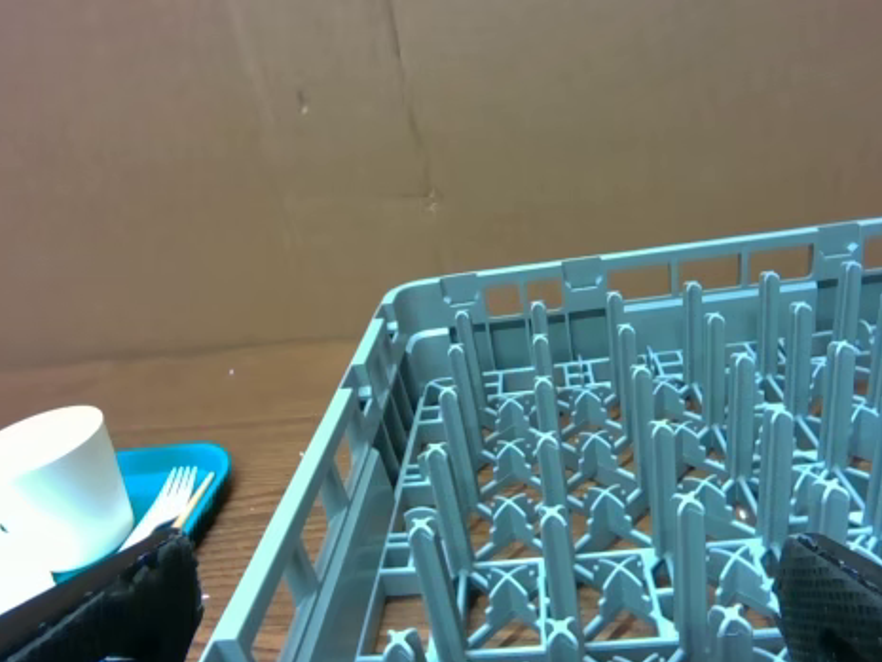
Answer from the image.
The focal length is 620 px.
For alignment with the cup near column 57, row 482, the direction of travel is left.
The gap from the gripper tips to the rack pegs near column 691, row 551 is around 6.9 inches.
The remaining forward travel before the fingers are even with the cup near column 57, row 482 is 8.3 inches.
